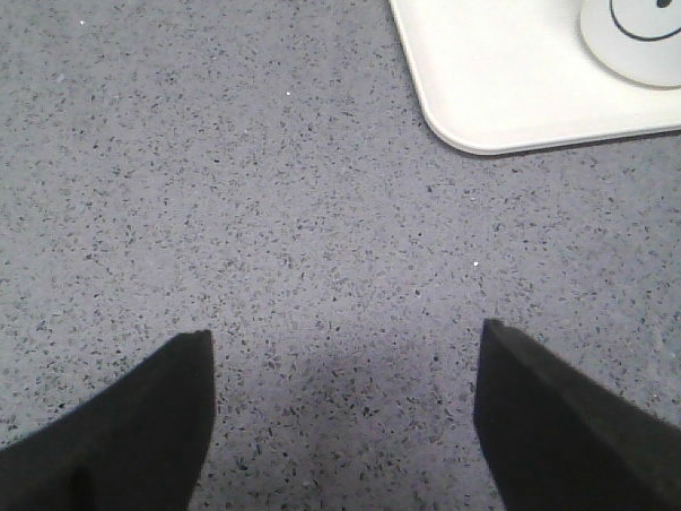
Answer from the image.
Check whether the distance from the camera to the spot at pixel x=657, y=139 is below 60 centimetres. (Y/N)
Y

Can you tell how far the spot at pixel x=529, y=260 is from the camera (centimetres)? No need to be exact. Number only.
28

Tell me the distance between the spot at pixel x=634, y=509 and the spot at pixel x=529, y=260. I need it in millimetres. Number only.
222

